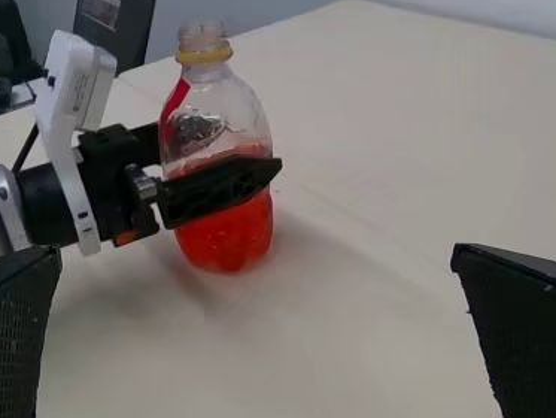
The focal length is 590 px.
Who's closer to the camera, the spot at column 143, row 247 or the spot at column 187, row 373? the spot at column 187, row 373
is the spot at column 27, row 396 behind the spot at column 325, row 417 depth-wise
(Y/N) N
Please tell me the depth of the spot at column 218, row 251 as seen from the camera. Report lengths in centimetres. No need to be exact. 36 centimetres
What's the range from the camera to the spot at column 29, row 175 (centimetres)? No need to be exact. 29 centimetres
Could you estimate how far the spot at column 99, row 350 is from the camera (centimetres)? No need to be exact. 32 centimetres
how far the spot at column 99, row 350 from the spot at column 187, row 373
Report lengths in centimetres. No need to be exact. 5 centimetres
